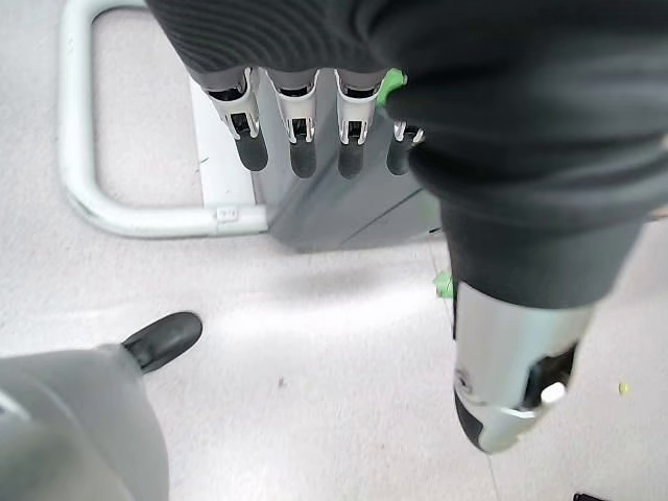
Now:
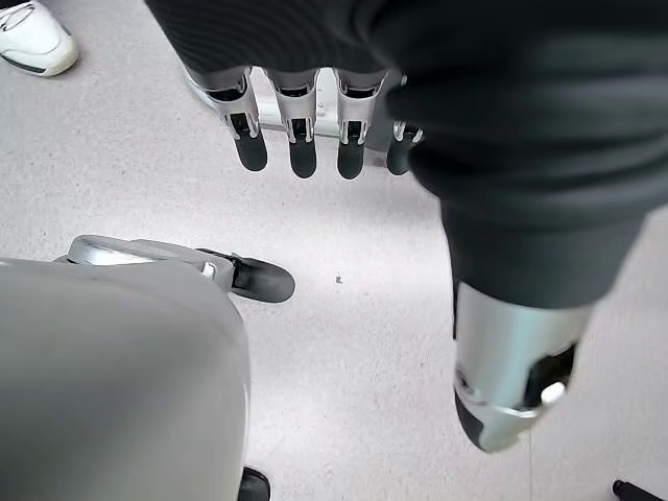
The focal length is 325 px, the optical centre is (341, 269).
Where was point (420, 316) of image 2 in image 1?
[370, 398]
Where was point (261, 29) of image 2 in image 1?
on the gripper
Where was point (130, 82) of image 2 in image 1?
[1, 219]
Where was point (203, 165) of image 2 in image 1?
[103, 295]
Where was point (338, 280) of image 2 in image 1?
[280, 383]
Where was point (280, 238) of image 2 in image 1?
[208, 355]
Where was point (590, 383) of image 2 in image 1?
hidden
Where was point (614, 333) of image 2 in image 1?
hidden
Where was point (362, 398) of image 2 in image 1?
out of view
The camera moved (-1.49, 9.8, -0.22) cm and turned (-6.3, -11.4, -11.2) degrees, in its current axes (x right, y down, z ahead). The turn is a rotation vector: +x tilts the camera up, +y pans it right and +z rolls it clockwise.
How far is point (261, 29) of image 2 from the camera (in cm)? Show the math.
Match in image 1: it moves with the camera, so can't triangulate
Estimated depth ≈ 7.0 cm
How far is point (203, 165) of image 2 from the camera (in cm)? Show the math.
Match in image 1: (103, 295)
Lens distortion: small
With the camera's turn undone = (103, 295) rotated by (6.3, 11.4, 11.2) degrees = (192, 223)
Shift in y = 223 - 165 = 58 px
Pixels from centre = 223 - 269 = -46 px
Depth = (focal length * move down - pixels from centre * move ahead) / shift = (325 * 9.8 - (-46) * (-0.22)) / 58 = (3185 - 10.12) / 58 = 3174.88 / 58 = 54.7 cm
